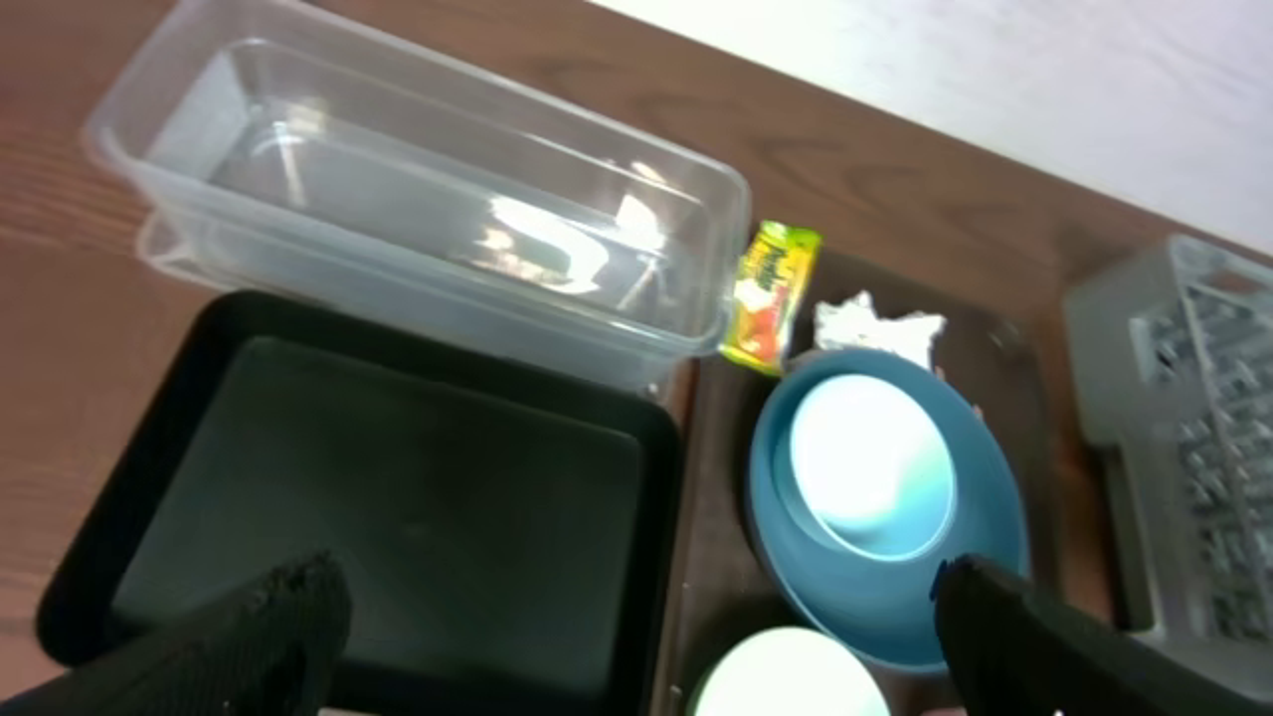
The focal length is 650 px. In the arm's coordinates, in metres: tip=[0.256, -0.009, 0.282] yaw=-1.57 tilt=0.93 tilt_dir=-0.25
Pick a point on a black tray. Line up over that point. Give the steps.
Black tray: pixel (347, 438)
Where the gripper would land: (465, 635)
Gap right in the picture ≈ -0.077 m
Gap up in the picture ≈ 0.100 m
Picture right, in the arm's axes = (cos(yaw), sin(yaw)) = (cos(-1.57), sin(-1.57)) = (0.001, -1.000)
Picture up, in the arm's axes = (-sin(yaw), cos(yaw)) = (1.000, 0.001)
Move = gap right × picture right + gap up × picture up = -0.077 × (0.001, -1.000) + 0.100 × (1.000, 0.001) = (0.100, 0.077) m
New position = tip + move = (0.256, -0.009) + (0.100, 0.077) = (0.356, 0.068) m
Length of the move = √(0.100² + 0.077²) = 0.126 m
Lined up before moving (within 0.02 m)? 0.126 ≥ 0.02, so no
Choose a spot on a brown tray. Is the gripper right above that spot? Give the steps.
Brown tray: pixel (727, 605)
Where the gripper would land: (465, 635)
Gap right in the picture ≈ 0.153 m
Gap up in the picture ≈ 0.020 m
Picture right, in the arm's axes = (cos(yaw), sin(yaw)) = (cos(-1.57), sin(-1.57)) = (0.001, -1.000)
Picture up, in the arm's axes = (-sin(yaw), cos(yaw)) = (1.000, 0.001)
Move = gap right × picture right + gap up × picture up = 0.153 × (0.001, -1.000) + 0.020 × (1.000, 0.001) = (0.020, -0.153) m
New position = tip + move = (0.256, -0.009) + (0.020, -0.153) = (0.276, -0.162) m
Length of the move = √(0.020² + (-0.153)²) = 0.154 m
Lined up (within 0.02 m)? 0.154 ≥ 0.02, so no
